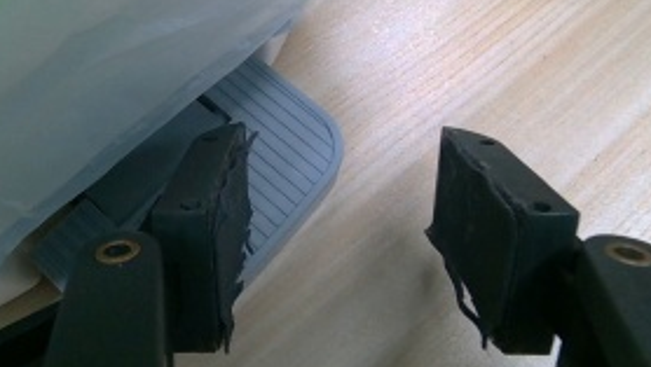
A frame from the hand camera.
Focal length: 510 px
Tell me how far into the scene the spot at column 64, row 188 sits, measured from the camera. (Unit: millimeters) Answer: 93 mm.
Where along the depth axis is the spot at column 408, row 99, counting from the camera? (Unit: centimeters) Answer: 14.7 cm.
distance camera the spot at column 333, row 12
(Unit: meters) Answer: 0.159 m.
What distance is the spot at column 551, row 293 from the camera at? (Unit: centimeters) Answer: 7.4 cm.
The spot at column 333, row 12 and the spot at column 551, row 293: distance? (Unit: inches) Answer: 4.5 in.
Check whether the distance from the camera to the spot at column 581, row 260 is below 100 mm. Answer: Yep.
